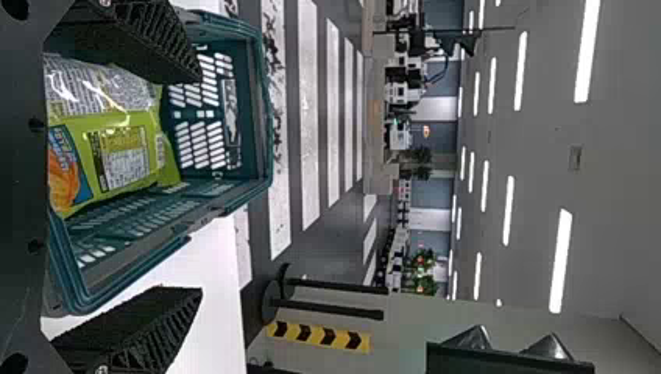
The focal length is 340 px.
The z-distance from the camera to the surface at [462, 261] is 10630 mm.
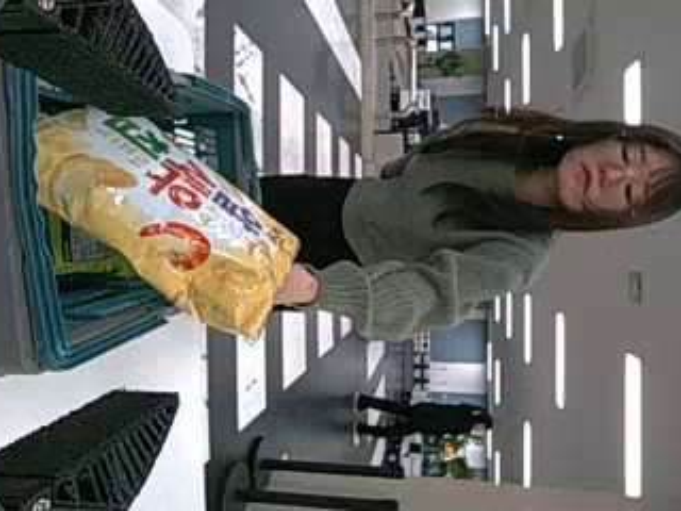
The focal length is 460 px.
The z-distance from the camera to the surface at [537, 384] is 7536 mm.
